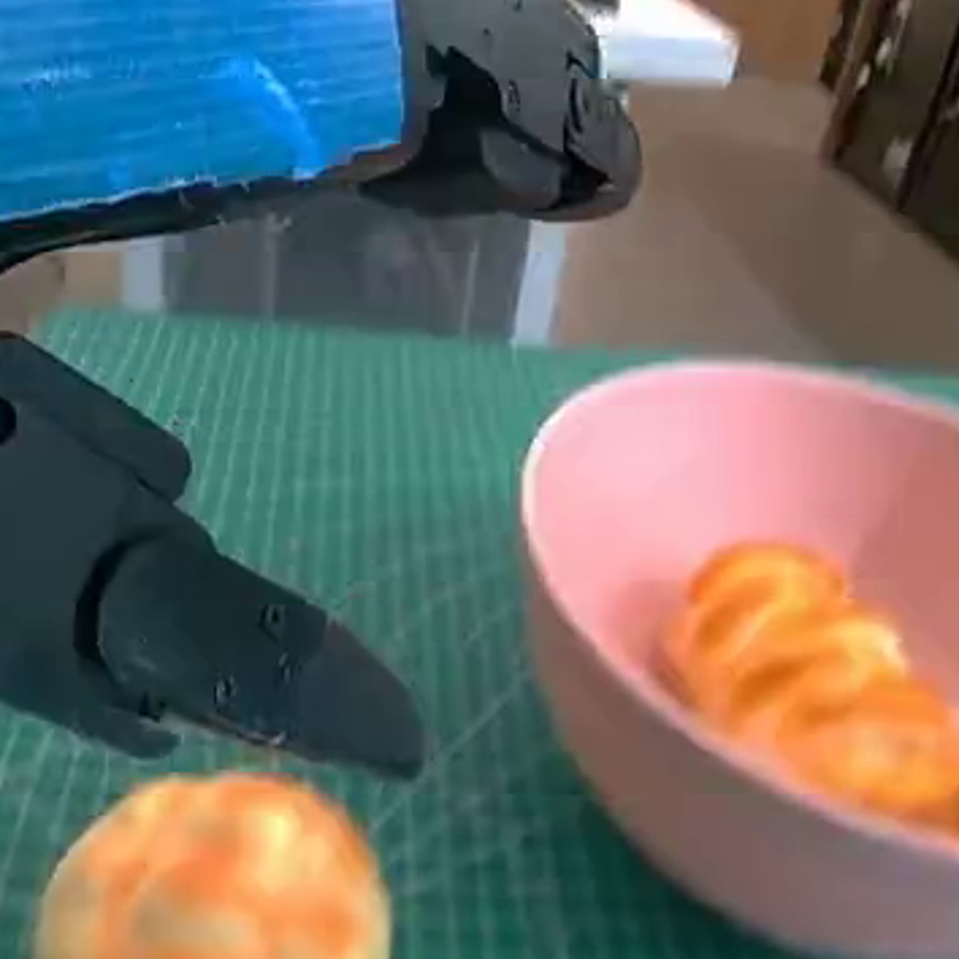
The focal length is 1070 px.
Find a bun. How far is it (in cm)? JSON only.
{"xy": [215, 887], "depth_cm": 21.4}
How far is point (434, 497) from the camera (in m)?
0.436
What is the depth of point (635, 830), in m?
0.259
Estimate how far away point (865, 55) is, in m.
3.010
